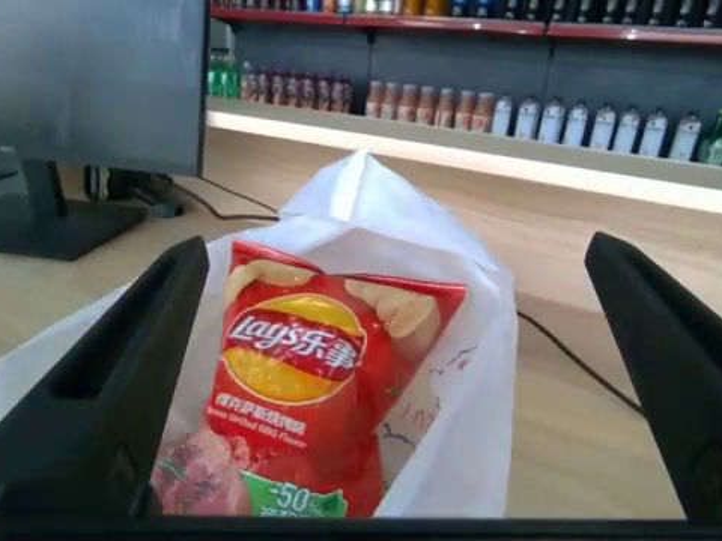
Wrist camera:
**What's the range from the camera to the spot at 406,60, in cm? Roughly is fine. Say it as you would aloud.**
one hundred eighty-one centimetres

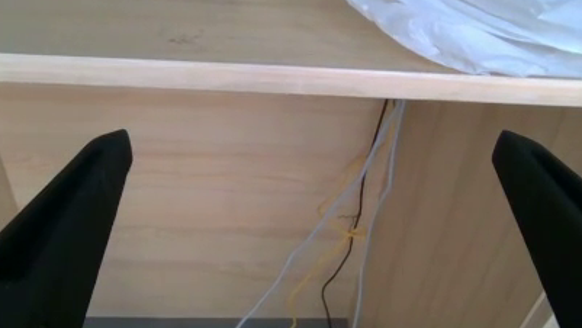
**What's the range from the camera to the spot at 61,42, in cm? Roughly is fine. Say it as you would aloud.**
twenty-nine centimetres

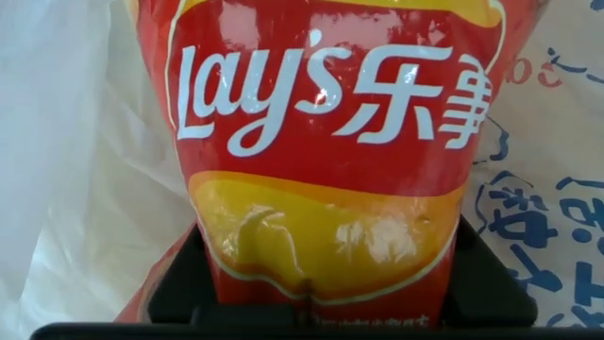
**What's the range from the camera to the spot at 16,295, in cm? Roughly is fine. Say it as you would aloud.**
eighteen centimetres

